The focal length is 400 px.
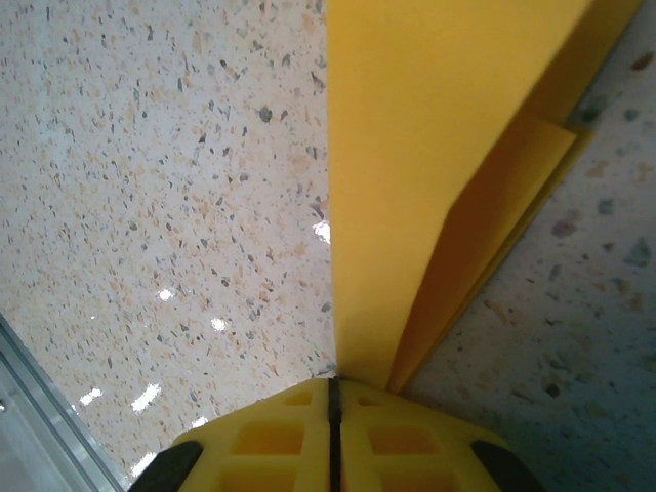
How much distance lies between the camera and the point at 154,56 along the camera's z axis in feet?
0.348

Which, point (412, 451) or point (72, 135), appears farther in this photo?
point (72, 135)

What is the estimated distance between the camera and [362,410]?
73 mm

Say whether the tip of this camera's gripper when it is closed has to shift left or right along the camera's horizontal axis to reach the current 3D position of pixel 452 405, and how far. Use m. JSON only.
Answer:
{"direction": "right", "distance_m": 0.023}

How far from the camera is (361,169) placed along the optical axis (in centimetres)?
7.6

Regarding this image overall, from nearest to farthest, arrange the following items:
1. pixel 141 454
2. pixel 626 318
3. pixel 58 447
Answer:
pixel 626 318 → pixel 141 454 → pixel 58 447

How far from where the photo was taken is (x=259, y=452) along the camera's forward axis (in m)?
0.070

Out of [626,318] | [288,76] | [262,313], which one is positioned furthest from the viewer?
[262,313]

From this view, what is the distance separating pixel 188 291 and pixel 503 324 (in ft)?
0.297

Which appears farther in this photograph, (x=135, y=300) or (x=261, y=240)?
(x=135, y=300)

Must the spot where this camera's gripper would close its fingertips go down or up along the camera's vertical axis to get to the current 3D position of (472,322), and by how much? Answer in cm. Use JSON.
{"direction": "up", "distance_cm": 2.2}

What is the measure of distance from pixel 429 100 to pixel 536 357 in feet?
0.151

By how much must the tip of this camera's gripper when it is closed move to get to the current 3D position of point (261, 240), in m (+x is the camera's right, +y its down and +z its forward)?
(-0.018, -0.037, 0.005)

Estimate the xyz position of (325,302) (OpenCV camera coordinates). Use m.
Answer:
(-0.001, 0.012, 0.091)

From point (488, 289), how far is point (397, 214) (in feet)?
0.067

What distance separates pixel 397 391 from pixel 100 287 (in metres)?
0.129

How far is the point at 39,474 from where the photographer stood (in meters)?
0.288

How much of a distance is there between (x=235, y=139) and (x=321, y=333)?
0.165 ft

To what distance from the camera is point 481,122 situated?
0.201 ft

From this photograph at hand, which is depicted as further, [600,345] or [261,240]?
[261,240]

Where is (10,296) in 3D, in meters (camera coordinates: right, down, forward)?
(-0.187, 0.027, 0.232)

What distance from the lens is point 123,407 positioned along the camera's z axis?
17.2 centimetres

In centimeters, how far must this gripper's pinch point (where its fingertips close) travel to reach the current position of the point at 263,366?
2.5

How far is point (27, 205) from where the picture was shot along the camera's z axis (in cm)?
18.4

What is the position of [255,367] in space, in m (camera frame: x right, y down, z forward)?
(-0.020, 0.033, 0.111)

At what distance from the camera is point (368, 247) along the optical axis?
7.9 cm

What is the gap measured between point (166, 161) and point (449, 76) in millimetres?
83
